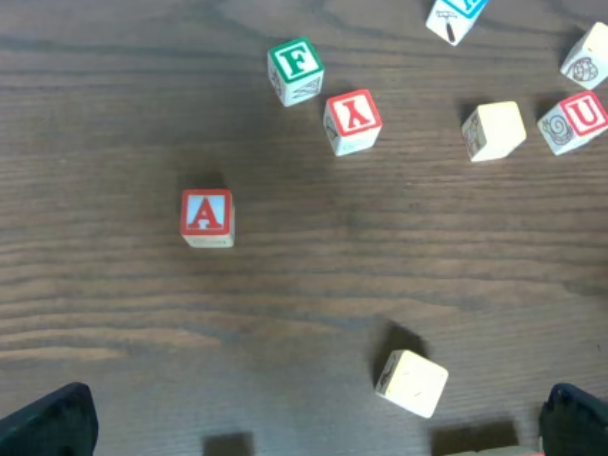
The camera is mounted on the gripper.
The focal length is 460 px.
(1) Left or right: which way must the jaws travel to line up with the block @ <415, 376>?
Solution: right
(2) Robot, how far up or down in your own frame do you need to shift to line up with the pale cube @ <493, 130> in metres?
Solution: 0.005m up
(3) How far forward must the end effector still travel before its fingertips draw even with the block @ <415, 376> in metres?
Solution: 0.140m
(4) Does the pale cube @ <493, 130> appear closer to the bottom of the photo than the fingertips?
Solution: no
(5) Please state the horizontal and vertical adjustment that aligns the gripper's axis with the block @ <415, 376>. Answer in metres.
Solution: 0.059m right, then 0.117m down
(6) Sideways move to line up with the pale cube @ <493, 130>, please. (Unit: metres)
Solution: 0.123m right
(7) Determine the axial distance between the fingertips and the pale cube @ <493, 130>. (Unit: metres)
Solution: 0.249m
